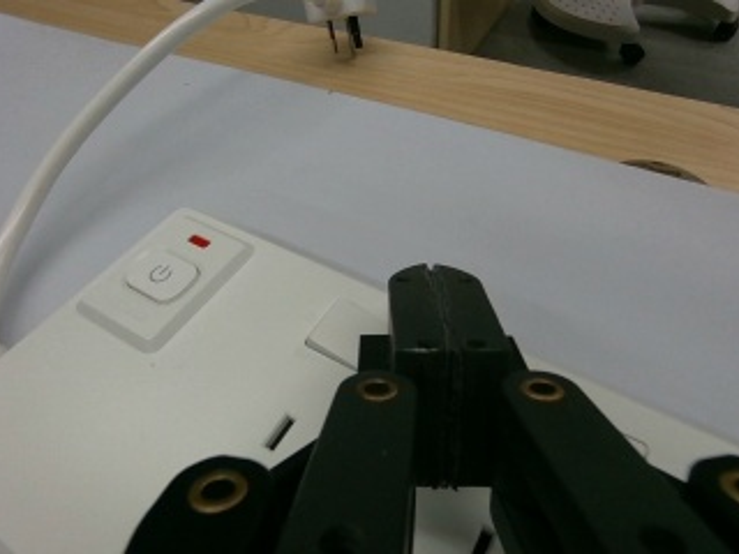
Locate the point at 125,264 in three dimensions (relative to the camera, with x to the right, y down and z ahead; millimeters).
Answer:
(-64, -3, 134)

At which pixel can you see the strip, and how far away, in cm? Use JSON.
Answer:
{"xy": [107, 405], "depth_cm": 10.9}

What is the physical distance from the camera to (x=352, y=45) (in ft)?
0.930

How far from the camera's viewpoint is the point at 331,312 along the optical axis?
0.119 m

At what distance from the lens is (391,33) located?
130.7 centimetres

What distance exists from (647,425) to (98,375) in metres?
0.113

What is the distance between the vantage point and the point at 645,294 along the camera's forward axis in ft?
0.486

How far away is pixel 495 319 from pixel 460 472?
0.082ft

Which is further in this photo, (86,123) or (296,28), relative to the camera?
(296,28)

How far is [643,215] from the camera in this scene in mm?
169

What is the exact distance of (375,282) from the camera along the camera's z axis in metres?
0.158

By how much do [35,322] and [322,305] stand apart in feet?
0.318

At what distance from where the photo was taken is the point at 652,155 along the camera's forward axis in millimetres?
223

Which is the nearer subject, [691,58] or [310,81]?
[310,81]

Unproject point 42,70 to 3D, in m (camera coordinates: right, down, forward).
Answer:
(-0.169, -0.107, 0.263)

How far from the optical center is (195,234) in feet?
0.457

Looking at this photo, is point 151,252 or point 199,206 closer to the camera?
point 151,252

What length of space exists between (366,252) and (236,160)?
0.075 m
